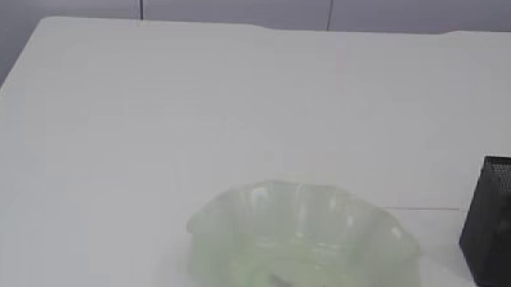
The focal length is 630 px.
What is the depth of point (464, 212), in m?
0.718
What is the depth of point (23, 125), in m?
0.835
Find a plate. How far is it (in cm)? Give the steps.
Pixel: (225, 219)
Edges: (189, 268), (418, 254)
Size in pixels = sqrt((418 - 189)^2 + (268 - 254)^2) = 229 px
Actual size: about 20.8 cm
Depth = focal length * actual size / size in pixels = 630 * 20.8 / 229 = 57.2 cm
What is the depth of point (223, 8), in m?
1.160
